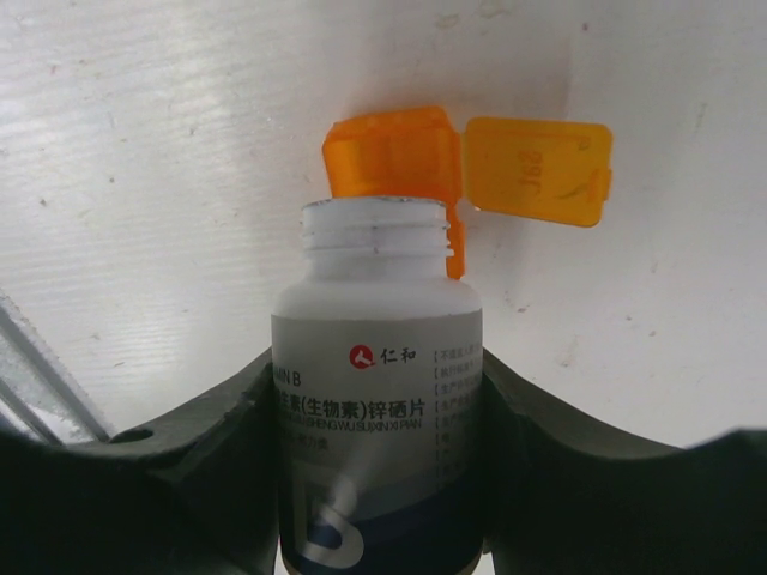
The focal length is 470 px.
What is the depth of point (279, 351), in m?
0.10
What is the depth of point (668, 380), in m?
0.23
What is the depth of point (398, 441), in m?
0.09
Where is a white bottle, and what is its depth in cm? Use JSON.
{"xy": [376, 336], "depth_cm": 9.1}
